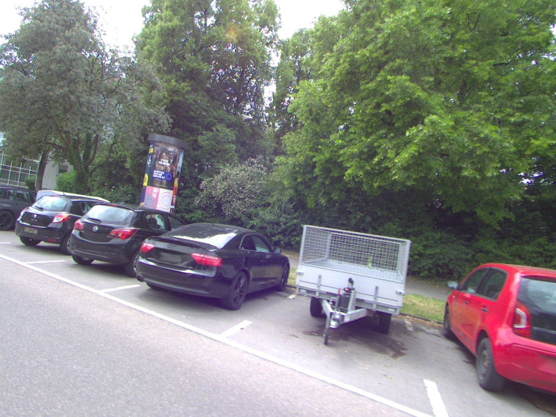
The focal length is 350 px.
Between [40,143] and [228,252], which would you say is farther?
[40,143]

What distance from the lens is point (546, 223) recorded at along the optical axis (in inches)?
476

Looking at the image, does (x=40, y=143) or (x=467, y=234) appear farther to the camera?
(x=40, y=143)

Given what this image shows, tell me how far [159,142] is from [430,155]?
975 centimetres

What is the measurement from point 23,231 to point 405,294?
8912 mm

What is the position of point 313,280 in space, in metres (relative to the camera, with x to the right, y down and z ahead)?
(0.53, 1.06, 5.28)

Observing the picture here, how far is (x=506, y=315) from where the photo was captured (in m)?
4.02

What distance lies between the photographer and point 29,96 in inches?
465

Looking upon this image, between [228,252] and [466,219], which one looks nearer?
[228,252]

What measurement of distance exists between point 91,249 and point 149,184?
6.70 metres

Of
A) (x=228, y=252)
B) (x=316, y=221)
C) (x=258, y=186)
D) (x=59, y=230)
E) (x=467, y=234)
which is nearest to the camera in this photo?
(x=228, y=252)

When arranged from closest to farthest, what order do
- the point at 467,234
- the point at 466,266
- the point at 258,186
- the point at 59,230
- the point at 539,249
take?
the point at 59,230 → the point at 539,249 → the point at 466,266 → the point at 467,234 → the point at 258,186

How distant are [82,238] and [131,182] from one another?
56.2 ft

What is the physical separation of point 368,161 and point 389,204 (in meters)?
2.21

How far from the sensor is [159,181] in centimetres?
1333

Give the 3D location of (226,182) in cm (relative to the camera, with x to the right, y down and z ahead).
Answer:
(-274, -130, 1822)

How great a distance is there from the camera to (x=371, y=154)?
1272 centimetres

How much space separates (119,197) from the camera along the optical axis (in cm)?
2172

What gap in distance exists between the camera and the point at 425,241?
13349 mm

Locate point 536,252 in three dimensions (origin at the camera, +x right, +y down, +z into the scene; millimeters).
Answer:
(8841, 1464, 12313)

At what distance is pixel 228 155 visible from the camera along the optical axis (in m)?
19.5

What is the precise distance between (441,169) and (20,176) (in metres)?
45.0

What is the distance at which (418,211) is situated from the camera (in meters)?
13.6
